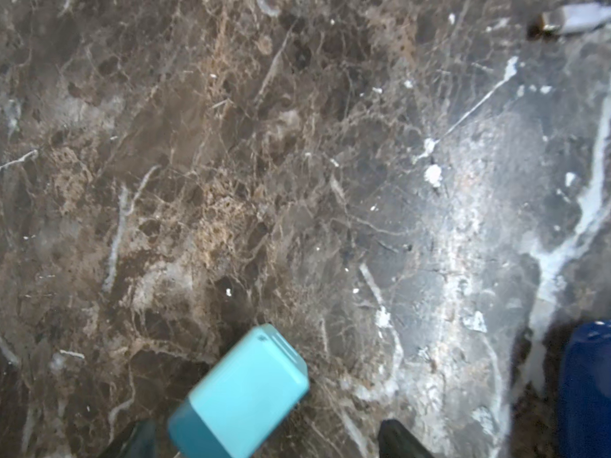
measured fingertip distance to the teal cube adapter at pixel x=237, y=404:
1.2 centimetres
